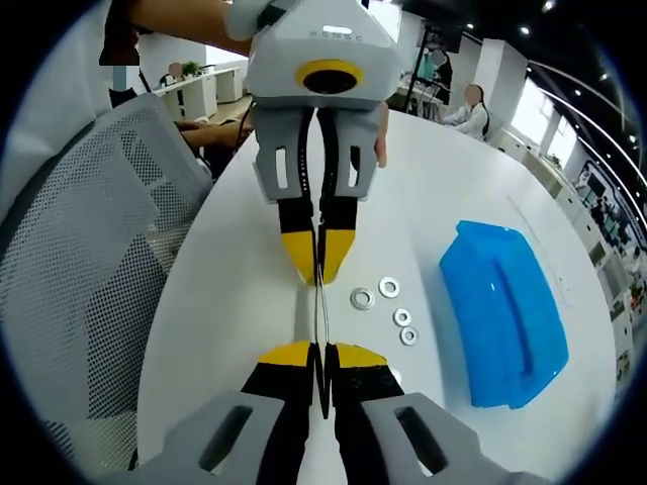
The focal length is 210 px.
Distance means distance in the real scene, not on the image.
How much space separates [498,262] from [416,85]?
94.76 inches

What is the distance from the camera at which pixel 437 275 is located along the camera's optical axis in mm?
189

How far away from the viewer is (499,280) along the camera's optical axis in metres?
0.19

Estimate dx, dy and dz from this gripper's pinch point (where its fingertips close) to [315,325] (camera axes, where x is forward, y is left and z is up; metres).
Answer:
(0.023, 0.011, 0.005)

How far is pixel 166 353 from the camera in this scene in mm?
113

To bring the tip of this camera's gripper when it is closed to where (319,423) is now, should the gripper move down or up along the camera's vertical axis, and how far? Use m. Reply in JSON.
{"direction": "down", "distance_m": 0.052}

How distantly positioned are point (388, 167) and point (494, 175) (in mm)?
372

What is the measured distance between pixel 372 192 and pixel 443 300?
0.511 feet

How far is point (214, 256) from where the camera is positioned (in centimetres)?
17.5

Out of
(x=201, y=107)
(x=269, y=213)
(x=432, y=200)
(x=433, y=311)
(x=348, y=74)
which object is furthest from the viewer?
(x=201, y=107)

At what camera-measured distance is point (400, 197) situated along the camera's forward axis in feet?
0.86

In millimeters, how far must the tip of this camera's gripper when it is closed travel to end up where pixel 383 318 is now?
53

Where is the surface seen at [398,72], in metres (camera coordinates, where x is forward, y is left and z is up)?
(0.073, -0.036, 0.085)

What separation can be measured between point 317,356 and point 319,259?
6.7 cm

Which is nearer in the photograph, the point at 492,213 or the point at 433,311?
the point at 433,311

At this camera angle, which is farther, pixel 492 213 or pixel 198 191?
pixel 492 213

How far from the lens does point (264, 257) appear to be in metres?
0.18

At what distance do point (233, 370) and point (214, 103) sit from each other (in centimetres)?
381.0

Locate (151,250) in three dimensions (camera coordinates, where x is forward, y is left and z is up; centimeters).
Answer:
(19.3, 20.7, -0.3)

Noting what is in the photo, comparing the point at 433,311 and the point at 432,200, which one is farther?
the point at 432,200

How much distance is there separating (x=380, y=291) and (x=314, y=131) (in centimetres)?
33.7

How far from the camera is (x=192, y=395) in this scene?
100 millimetres

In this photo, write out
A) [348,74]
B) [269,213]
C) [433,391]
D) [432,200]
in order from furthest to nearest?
[432,200], [269,213], [433,391], [348,74]

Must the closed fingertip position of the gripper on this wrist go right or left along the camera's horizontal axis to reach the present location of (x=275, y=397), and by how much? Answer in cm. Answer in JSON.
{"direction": "left", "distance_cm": 2.1}

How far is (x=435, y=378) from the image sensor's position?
0.13m

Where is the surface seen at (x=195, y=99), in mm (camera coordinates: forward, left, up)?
(2174, 1927, 2205)

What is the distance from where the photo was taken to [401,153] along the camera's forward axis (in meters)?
0.36
